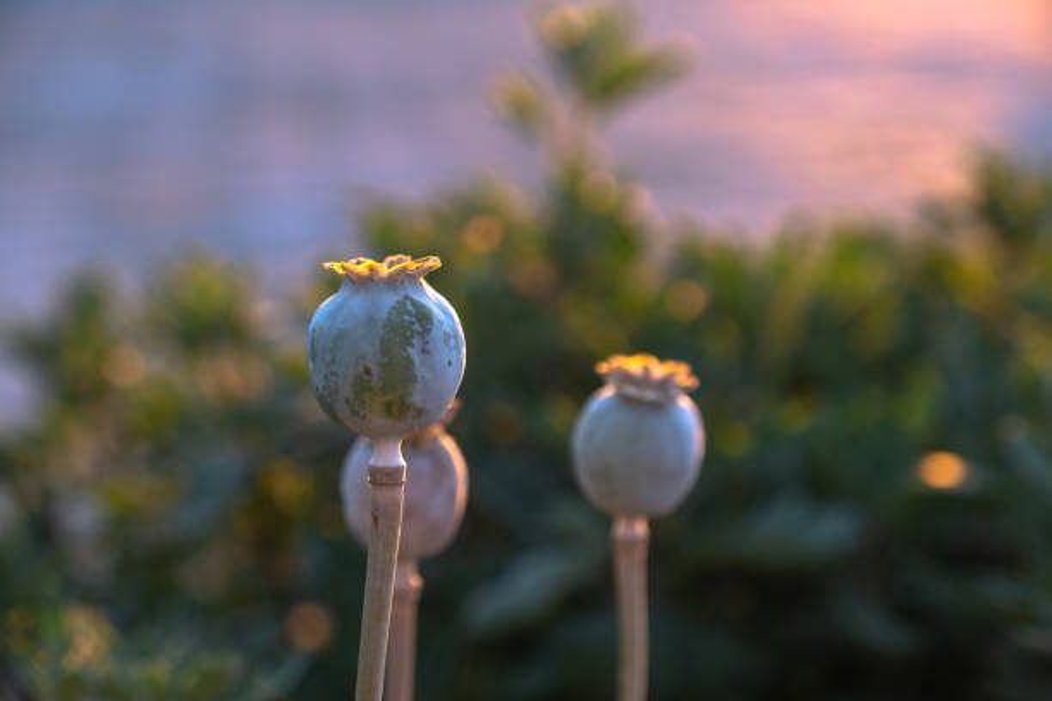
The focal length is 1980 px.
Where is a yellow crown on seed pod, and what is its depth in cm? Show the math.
Location: (384, 267)
Endpoints: (325, 268), (440, 265)
Apparent size = √((440 - 325)² + (268 - 265)²) = 115 px
Physical size ≈ 3.0 cm
Distance = focal length × physical size / apparent size = 1980 × 3.0 / 115 = 51.7 cm
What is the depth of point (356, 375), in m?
0.509
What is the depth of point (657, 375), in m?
0.638
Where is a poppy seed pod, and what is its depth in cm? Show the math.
Location: (385, 347)
Endpoints: (385, 437), (389, 256)
Apparent size = √((389 - 385)² + (437 - 256)²) = 181 px
Physical size ≈ 4.7 cm
Distance = focal length × physical size / apparent size = 1980 × 4.7 / 181 = 51.4 cm
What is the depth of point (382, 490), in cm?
51.0
